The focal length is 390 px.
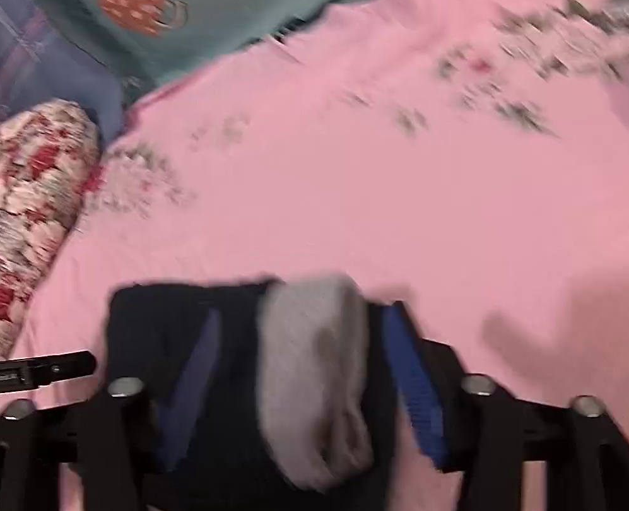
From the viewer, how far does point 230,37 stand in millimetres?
612

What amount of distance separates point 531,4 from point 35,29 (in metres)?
0.863

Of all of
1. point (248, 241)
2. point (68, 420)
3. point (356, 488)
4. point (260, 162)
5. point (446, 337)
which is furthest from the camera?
point (260, 162)

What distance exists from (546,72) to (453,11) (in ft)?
0.486

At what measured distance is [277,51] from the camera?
0.543 m

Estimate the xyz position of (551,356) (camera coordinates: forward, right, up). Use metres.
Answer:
(0.179, 0.128, -0.058)

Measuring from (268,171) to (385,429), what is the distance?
0.303 m

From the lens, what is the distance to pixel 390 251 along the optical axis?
0.279 meters

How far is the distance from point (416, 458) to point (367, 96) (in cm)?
35.6

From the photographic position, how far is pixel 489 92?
32.0cm

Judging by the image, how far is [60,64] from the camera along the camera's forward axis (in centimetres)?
58.8

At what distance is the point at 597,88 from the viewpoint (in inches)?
10.15

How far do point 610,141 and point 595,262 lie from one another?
4.54 inches

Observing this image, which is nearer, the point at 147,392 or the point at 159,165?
the point at 147,392

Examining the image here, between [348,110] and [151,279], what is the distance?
28.4 centimetres

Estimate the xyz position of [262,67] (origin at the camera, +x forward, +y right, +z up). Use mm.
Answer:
(545, -81, 289)

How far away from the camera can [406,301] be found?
0.814 feet

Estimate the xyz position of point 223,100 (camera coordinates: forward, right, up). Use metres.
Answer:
(0.542, -0.138, 0.232)

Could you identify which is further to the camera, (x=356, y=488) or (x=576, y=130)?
(x=576, y=130)

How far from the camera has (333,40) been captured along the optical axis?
48.6 centimetres

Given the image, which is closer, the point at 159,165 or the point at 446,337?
the point at 446,337

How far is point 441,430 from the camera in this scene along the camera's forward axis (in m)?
0.073

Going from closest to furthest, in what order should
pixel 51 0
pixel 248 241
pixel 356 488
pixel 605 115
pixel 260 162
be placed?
pixel 356 488, pixel 605 115, pixel 248 241, pixel 260 162, pixel 51 0
